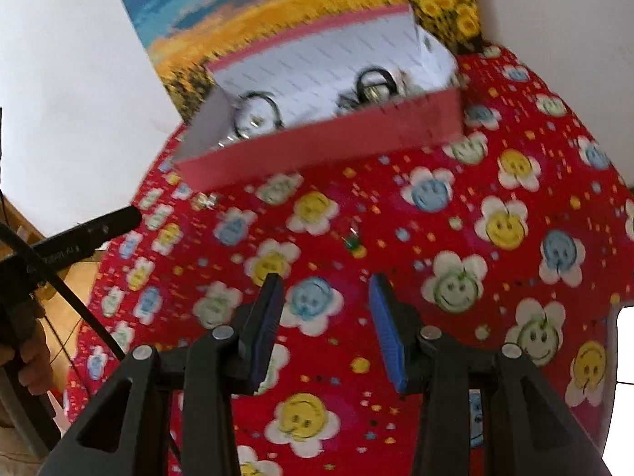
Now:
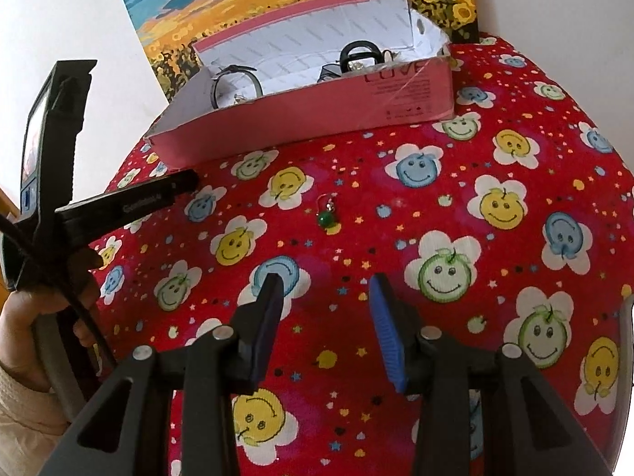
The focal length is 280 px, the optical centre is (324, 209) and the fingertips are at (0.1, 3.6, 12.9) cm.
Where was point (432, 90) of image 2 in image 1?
[442, 115]
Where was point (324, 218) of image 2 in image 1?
[350, 242]
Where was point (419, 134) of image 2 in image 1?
[431, 159]
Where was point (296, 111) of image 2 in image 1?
[316, 141]
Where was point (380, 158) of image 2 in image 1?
[397, 183]
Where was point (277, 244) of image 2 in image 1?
[309, 266]
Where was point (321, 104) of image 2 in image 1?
[340, 134]
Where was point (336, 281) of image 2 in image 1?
[364, 299]
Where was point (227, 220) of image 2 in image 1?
[259, 244]
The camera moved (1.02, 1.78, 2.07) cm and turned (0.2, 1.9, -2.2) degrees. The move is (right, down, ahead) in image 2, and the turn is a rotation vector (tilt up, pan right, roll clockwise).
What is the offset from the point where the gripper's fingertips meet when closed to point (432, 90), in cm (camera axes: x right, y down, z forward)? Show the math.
Match in image 1: (442, 115)
Lens distortion: too large to triangulate
Depth ≈ 17.4 cm
Right of the camera ≈ 7.6 cm
Down from the camera ≈ -8.4 cm
Offset = (right, down, depth) - fingertips = (7.6, -8.4, 17.4) - (0.1, 3.6, 12.9) = (7.5, -12.0, 4.5) cm
If I closed now, would that point be between the fingertips? no
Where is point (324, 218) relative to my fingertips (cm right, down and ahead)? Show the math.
Match in image 1: (350, 242)
Lens distortion: small
With the camera's turn undone = (350, 242) rotated by (-0.2, -1.9, 2.2) degrees = (339, 244)
Disparity in y = 244 - 218 = 26 px
Pixels from centre = 244 - 209 = 35 px
Depth = (focal length × move down - pixels from centre × move ahead) / disparity = (280 × 1.78 - 35 × 2.07) / 26 = (498.4 - 72.45) / 26 = 425.95 / 26 = 16.4 cm
Right of the camera = (x - centre x) × depth / focal length = (324 - 324) × 16.4 / 280 = 0.0 cm
Down from the camera = (y - centre y) × depth / focal length = (218 - 209) × 16.4 / 280 = 0.5 cm
Offset = (right, down, depth) - fingertips = (0.0, 0.5, 16.4) - (0.1, 3.6, 12.9) = (-0.1, -3.1, 3.5) cm
If I closed now, would that point be between the fingertips? no
